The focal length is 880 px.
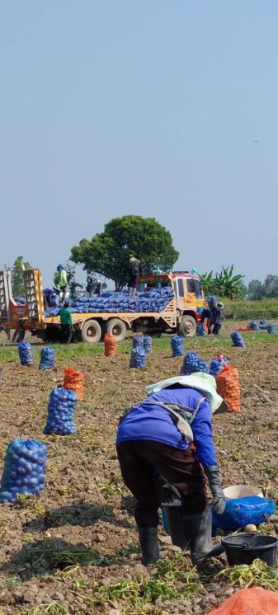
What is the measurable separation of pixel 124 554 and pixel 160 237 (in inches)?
2347

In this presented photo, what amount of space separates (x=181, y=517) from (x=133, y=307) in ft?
69.2

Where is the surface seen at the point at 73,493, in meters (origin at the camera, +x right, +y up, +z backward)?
(-0.53, -1.50, -7.07)

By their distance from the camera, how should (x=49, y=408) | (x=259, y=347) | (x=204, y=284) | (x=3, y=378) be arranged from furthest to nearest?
(x=204, y=284)
(x=259, y=347)
(x=3, y=378)
(x=49, y=408)

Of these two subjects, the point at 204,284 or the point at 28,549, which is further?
the point at 204,284

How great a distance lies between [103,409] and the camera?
1164 cm

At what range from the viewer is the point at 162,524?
20.4 feet

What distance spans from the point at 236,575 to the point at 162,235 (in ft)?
198

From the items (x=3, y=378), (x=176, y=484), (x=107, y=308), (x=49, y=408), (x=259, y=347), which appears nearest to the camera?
(x=176, y=484)

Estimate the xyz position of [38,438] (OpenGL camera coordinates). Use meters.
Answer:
(-1.09, -1.42, -9.50)

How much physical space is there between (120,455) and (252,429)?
15.1 ft

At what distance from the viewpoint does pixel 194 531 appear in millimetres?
5207

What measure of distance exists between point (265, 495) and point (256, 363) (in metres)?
10.7

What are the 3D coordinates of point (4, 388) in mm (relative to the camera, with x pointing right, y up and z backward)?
(-2211, -1336, -14411)

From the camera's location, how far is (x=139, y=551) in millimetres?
5635

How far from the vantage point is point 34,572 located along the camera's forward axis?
5202 mm

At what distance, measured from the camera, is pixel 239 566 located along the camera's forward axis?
492cm

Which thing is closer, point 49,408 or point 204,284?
point 49,408

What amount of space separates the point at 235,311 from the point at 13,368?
2551cm

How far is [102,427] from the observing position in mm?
10110

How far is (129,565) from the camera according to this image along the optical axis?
5.24 m

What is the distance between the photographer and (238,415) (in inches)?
424
